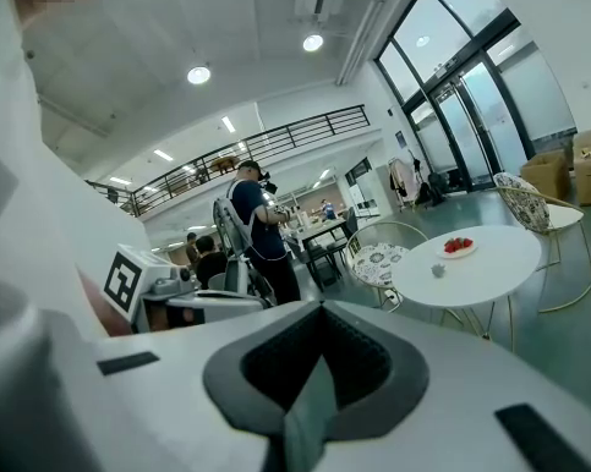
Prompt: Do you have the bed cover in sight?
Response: No

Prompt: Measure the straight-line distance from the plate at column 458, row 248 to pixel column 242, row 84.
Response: 5.65m

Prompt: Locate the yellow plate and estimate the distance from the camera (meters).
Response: No yellow plate in this image

